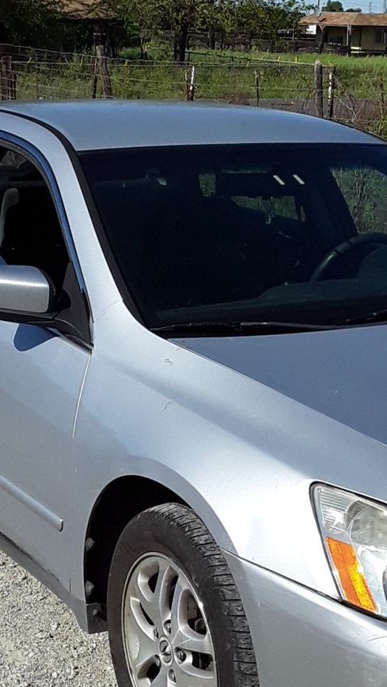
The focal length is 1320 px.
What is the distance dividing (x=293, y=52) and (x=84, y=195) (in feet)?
209

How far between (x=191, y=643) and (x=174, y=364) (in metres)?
0.67

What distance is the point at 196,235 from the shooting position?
379 centimetres

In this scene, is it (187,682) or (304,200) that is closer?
(187,682)

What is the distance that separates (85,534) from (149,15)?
44.2 m

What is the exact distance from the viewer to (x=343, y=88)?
17.4 metres

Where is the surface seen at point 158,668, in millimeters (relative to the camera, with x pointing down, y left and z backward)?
(801, 86, -3238)

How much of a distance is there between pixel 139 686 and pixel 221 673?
1.49ft

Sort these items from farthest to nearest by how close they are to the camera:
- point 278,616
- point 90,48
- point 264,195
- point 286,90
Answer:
point 90,48, point 286,90, point 264,195, point 278,616

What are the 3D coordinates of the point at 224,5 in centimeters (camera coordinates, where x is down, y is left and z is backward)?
(-1155, -106, -4521)

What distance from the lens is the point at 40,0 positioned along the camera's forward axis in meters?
48.9

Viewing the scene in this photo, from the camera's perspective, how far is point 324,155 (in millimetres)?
4337

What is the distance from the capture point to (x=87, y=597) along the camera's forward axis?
3.49m

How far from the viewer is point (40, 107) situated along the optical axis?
4.57 meters

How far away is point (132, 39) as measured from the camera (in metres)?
62.8

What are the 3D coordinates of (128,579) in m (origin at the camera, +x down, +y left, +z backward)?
(0.59, 0.16, -3.26)

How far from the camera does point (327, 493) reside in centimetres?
272

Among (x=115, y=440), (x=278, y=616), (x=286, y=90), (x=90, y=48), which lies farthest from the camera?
(x=90, y=48)

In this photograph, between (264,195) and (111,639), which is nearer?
(111,639)

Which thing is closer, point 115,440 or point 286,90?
point 115,440

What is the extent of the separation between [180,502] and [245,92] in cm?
1783

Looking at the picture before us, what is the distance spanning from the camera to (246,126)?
4368mm

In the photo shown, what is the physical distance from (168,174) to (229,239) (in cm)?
30
